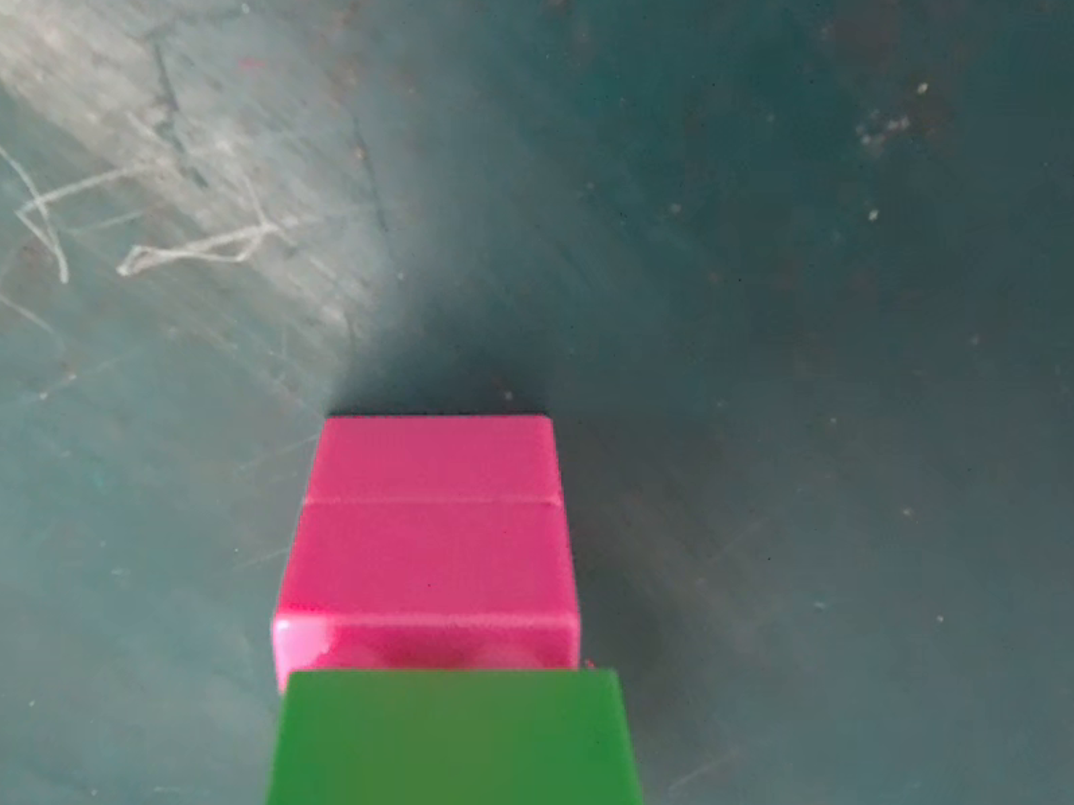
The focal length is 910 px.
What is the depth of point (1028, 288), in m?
0.119
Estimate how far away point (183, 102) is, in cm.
10.9
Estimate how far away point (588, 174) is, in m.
0.113
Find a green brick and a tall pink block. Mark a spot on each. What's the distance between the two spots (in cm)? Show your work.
Green brick: at (427, 769), depth: about 8.0 cm
Tall pink block: at (427, 579), depth: about 9.8 cm
Difference in the image plane: about 1.3 cm
Depth difference = 9.8 - 8.0 = 1.8 cm
Distance = sqrt(difference in the image plane^2 + depth difference^2) = sqrt(1.3^2 + 1.8^2) = 2.2 cm
